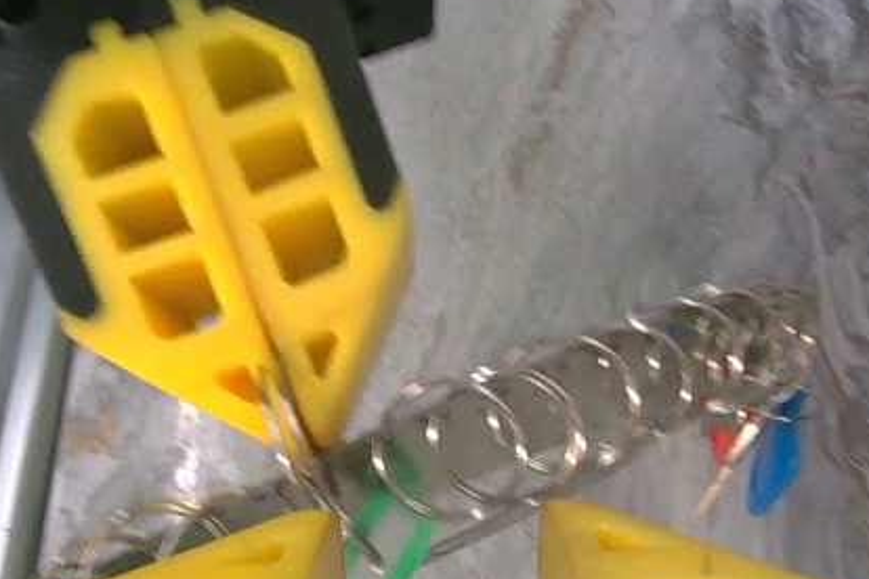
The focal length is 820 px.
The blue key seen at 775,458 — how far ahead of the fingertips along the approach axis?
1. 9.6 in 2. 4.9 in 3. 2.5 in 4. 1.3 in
2. 4.9 in
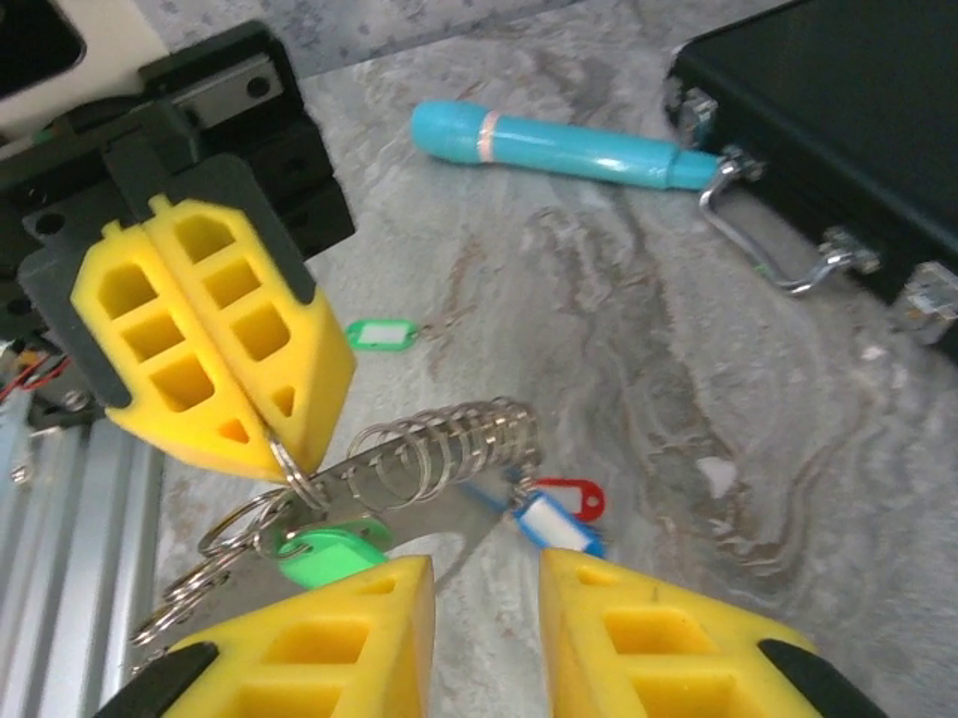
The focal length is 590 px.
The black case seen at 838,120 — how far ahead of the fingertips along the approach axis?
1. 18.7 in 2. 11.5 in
2. 11.5 in
